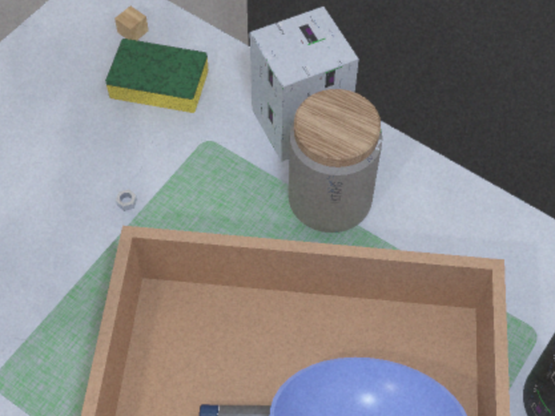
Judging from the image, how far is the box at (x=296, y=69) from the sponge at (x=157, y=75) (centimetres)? 16.6
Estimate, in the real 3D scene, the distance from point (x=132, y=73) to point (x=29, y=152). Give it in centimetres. 11.9
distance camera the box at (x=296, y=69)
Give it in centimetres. 79.2
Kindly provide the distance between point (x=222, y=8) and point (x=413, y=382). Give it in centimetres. 156.8
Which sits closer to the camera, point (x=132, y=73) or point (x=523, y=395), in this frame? point (x=523, y=395)
